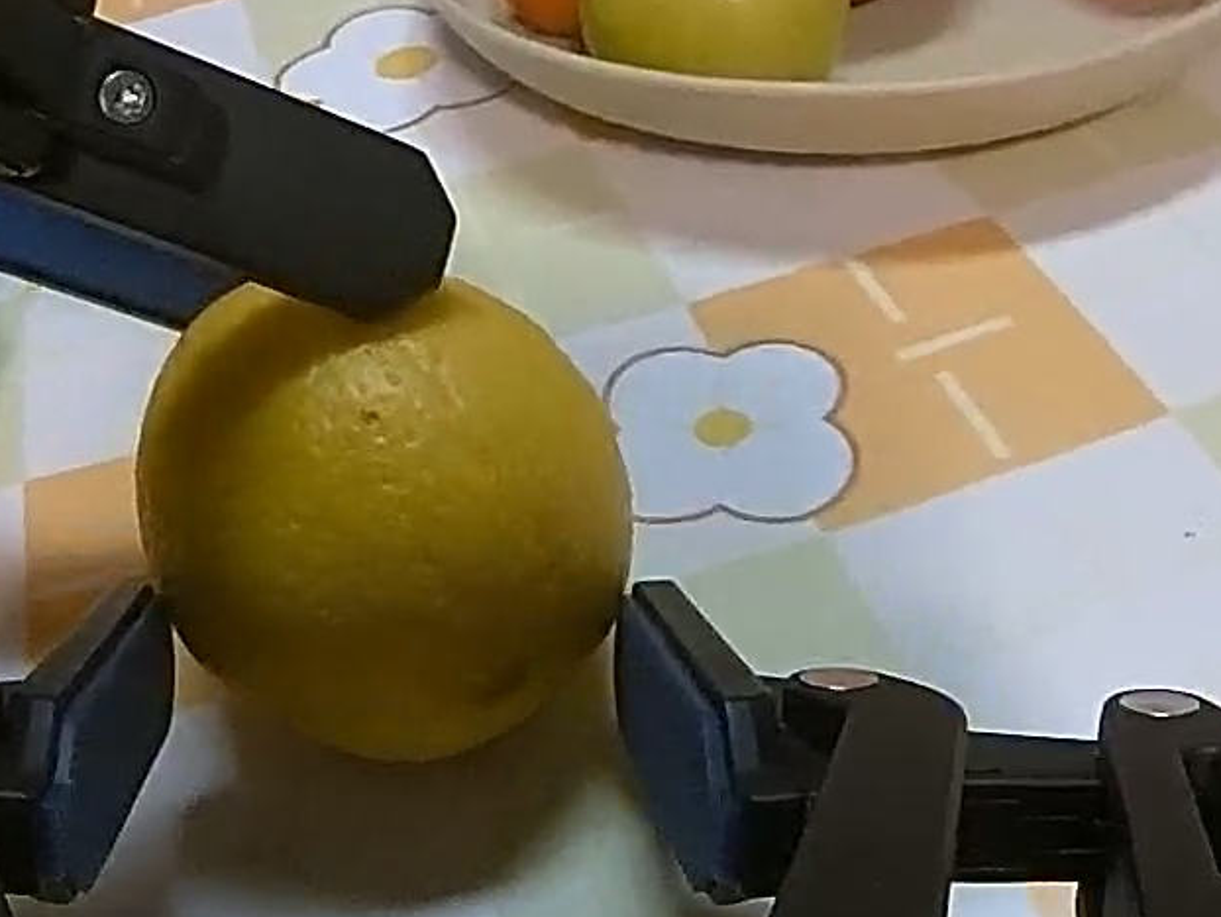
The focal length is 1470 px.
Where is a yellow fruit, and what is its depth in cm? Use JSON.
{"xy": [389, 521], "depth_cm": 12.7}
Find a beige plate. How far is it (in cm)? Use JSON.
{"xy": [1033, 16], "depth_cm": 27.1}
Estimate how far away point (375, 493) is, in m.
0.128
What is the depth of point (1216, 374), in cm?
19.0
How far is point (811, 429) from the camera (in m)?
0.204
